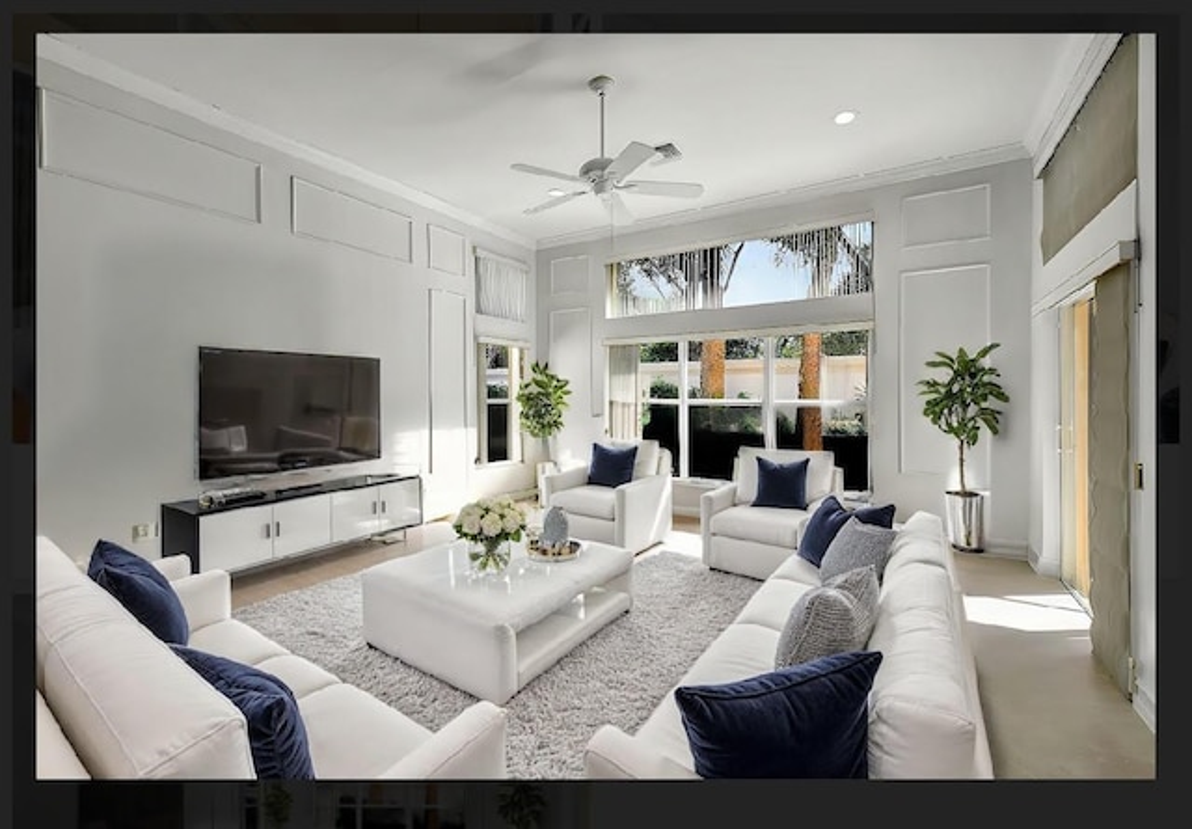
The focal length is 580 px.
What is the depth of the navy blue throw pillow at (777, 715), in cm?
106.3
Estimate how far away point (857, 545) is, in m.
2.31
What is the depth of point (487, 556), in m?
2.64
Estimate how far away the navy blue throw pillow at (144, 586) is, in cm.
161.1
